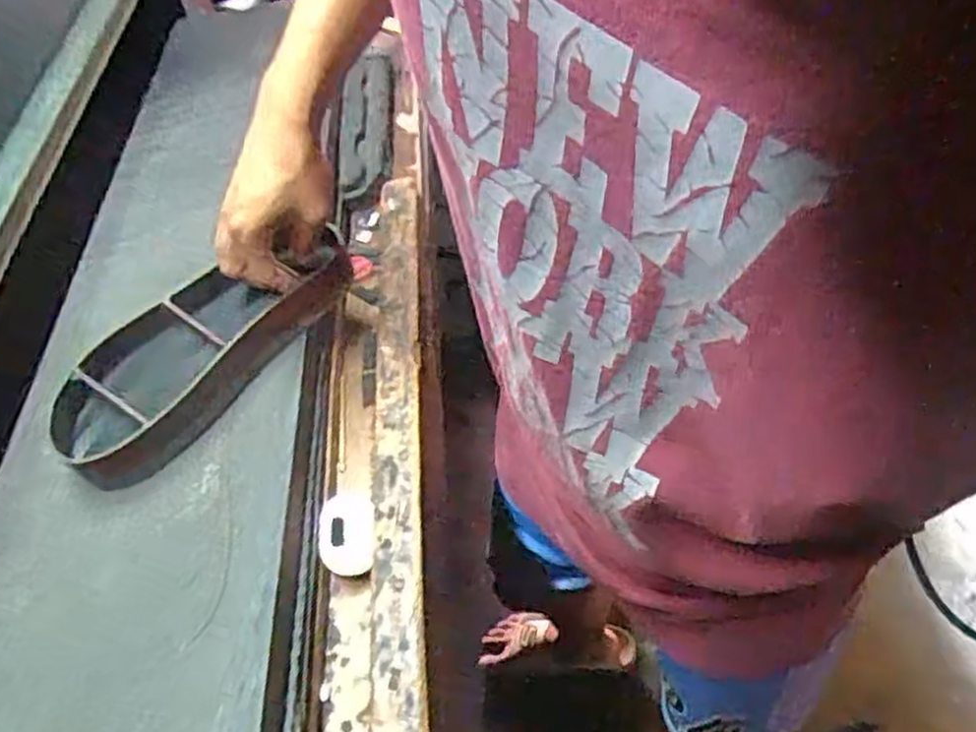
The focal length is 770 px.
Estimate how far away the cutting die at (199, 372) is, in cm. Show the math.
Edge pixels: (65, 465), (343, 235)
Physical size ≈ 28.9 cm
Size in pixels = √((343 - 65)² + (465 - 235)²) = 361 px
Distance = focal length · physical size / size in pixels = 770 · 28.9 / 361 = 61.6 cm
